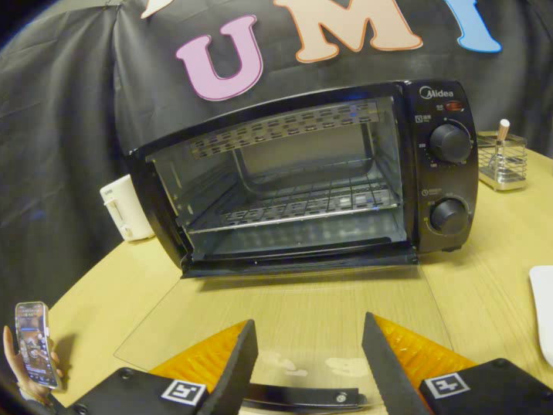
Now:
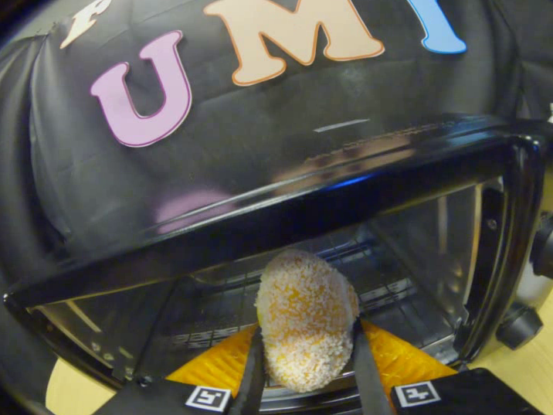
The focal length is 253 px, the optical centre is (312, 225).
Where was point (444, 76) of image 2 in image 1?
[478, 70]
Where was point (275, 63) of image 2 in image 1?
[330, 48]
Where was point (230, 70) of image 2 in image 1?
[294, 50]
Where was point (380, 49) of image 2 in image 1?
[419, 43]
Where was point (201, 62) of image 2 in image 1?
[271, 41]
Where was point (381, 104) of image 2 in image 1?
hidden
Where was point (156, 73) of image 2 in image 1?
[234, 46]
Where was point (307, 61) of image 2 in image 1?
[357, 48]
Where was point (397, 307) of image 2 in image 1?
[376, 212]
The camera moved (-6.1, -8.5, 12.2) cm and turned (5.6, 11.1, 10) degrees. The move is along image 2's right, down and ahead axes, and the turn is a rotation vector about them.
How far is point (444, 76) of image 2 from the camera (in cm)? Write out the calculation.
Same point in image 1: (478, 70)
Lens distortion: too large to triangulate
Depth ≈ 46.7 cm
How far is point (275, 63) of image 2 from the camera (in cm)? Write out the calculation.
Same point in image 1: (330, 48)
Lens distortion: too large to triangulate
Depth ≈ 43.2 cm
